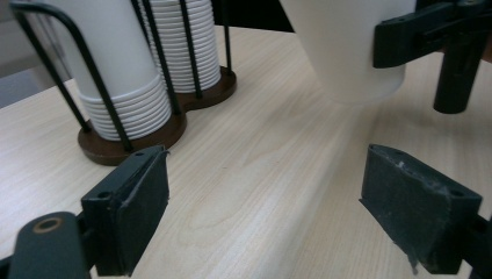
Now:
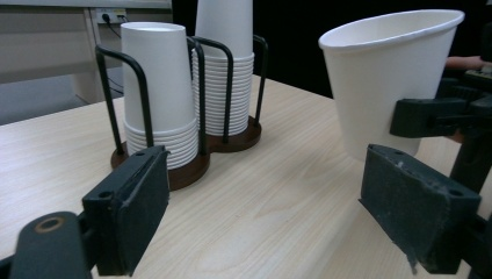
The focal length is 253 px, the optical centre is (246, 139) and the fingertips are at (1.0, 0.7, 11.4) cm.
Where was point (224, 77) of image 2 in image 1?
[180, 23]
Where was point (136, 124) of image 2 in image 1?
[90, 93]
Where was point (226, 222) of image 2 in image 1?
[215, 176]
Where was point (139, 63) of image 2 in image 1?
[68, 14]
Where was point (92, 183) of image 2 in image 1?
[63, 168]
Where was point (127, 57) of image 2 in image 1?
[50, 8]
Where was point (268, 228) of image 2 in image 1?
[259, 172]
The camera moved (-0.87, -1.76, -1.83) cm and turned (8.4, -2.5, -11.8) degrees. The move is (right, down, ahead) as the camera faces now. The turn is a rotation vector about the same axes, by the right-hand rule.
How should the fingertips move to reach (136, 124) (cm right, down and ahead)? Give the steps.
In image 1: (90, 93)
Lens distortion: small
Without the rotation = (90, 93) rotated by (-8.4, 2.5, 11.8) degrees = (117, 103)
Shift in y = 103 − 124 = -21 px
Pixels from centre = 103 − 139 = -36 px
Depth = (focal length × move down − pixels from centre × move ahead) / shift = (253 × (-1.76) − (-36) × (-1.83)) / (-21) = (-445.28 − 65.88) / (-21) = -511.16 / (-21) = 24.3 cm
Right of the camera = (x − centre x) × depth / focal length = (136 − 246) × 24.3 / 253 = -10.6 cm
Down from the camera = (y − centre y) × depth / focal length = (124 − 139) × 24.3 / 253 = -1.4 cm
From the fingertips = (right, down, depth) − fingertips = (-10.6, -1.4, 24.3) − (1.0, 0.7, 11.4) = (-11.6, -2.1, 12.9) cm
Between the fingers? no
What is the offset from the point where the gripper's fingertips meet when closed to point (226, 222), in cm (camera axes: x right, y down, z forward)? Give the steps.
In image 1: (215, 176)
Lens distortion: small
Without the rotation = (215, 176) rotated by (-8.4, 2.5, 11.8) degrees = (214, 208)
Shift in y = 208 − 222 = -14 px
Pixels from centre = 208 − 139 = 69 px
Depth = (focal length × move down − pixels from centre × move ahead) / shift = (253 × (-1.76) − 69 × (-1.83)) / (-14) = (-445.28 − (-126.27)) / (-14) = -319.01 / (-14) = 22.8 cm
Right of the camera = (x − centre x) × depth / focal length = (226 − 246) × 22.8 / 253 = -1.8 cm
Down from the camera = (y − centre y) × depth / focal length = (222 − 139) × 22.8 / 253 = 7.5 cm
From the fingertips = (right, down, depth) − fingertips = (-1.8, 7.5, 22.8) − (1.0, 0.7, 11.4) = (-2.8, 6.8, 11.4) cm
Between the fingers? no
